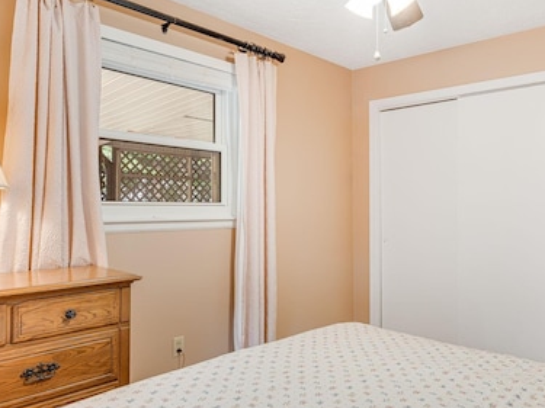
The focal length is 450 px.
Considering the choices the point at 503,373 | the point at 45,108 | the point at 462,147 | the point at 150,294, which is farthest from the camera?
the point at 462,147

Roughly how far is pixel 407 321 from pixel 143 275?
2036 mm

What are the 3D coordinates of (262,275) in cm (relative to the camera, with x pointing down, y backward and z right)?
(45, -290, -5)

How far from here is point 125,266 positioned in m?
2.52

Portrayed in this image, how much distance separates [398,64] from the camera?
137 inches

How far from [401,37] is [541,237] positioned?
1641 mm

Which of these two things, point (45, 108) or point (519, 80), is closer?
point (45, 108)

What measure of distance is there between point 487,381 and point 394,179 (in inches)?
93.5

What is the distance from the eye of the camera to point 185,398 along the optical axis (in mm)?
1321

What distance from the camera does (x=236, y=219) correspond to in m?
2.94

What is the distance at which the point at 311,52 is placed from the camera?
3.42 metres

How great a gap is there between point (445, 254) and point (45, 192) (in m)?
2.54

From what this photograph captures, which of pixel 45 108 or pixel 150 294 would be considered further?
pixel 150 294

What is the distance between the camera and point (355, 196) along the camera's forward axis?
3.77 meters

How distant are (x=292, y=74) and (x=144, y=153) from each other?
1255mm

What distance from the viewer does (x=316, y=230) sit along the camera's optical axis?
3482 mm

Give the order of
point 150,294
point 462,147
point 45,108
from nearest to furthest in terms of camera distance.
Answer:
point 45,108 → point 150,294 → point 462,147

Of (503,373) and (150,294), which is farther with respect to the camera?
(150,294)

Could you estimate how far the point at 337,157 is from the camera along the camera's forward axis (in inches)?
144

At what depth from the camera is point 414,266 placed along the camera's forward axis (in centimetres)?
340

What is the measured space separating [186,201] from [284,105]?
1005 millimetres

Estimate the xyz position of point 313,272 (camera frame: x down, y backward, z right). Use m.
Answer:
(0.53, -3.46, 0.33)

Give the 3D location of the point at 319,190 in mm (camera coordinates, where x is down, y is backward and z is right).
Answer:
(-101, -3504, 377)
